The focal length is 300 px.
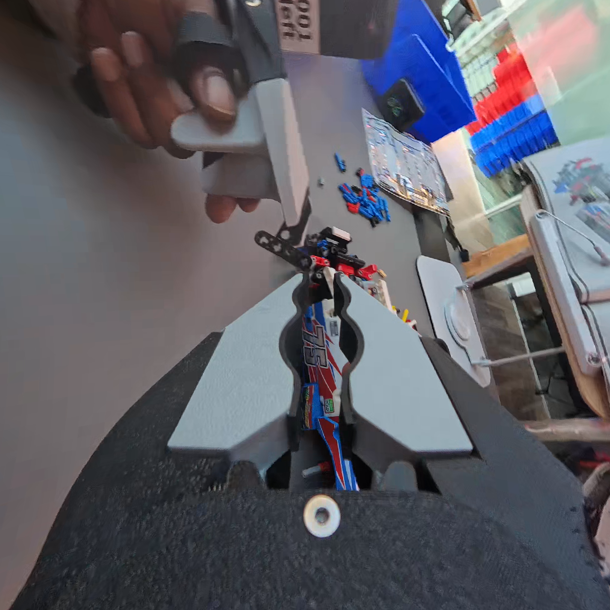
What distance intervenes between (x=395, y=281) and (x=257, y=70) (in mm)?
316

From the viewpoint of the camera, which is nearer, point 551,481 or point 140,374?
point 551,481

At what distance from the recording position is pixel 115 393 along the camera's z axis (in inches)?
6.84

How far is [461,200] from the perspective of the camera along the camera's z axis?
319.7 cm

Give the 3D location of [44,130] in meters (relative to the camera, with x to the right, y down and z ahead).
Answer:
(-0.154, -0.104, 0.191)

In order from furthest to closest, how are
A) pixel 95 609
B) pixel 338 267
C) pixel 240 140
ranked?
1. pixel 338 267
2. pixel 240 140
3. pixel 95 609

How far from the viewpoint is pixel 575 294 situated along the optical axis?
1.085ft

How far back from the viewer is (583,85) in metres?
3.222

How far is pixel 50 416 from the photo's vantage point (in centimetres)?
15.5

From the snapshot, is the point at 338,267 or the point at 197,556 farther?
the point at 338,267

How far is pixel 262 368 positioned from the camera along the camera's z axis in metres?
0.084

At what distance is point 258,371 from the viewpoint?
8.3 centimetres

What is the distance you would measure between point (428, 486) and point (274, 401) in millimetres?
38

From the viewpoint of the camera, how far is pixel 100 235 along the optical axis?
19.3 cm

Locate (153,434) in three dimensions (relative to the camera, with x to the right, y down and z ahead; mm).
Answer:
(-33, 28, 68)

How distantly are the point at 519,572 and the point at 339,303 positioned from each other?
0.095 m

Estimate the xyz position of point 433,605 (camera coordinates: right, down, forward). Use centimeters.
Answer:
(1.7, 4.1, 4.0)

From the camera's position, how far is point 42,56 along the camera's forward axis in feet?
0.661

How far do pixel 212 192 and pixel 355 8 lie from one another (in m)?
0.146

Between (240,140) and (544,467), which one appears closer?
(544,467)

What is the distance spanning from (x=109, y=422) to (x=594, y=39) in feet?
17.956

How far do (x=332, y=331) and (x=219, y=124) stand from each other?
0.153 metres

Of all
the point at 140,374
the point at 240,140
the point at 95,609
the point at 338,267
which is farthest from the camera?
the point at 338,267
